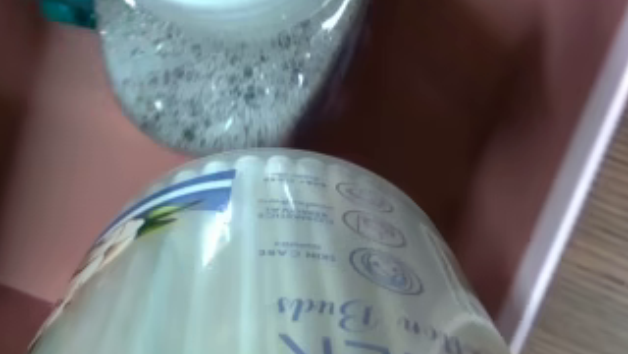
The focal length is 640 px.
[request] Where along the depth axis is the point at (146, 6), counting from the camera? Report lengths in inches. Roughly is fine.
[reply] 4 in
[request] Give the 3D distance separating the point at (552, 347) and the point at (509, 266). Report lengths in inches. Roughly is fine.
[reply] 4 in
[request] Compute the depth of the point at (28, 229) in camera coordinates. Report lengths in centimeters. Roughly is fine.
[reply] 22 cm
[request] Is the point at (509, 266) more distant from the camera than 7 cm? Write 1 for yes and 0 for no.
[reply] 1
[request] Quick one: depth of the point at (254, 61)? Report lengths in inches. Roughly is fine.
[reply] 4 in
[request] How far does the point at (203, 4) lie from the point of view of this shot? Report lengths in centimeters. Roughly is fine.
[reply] 10 cm
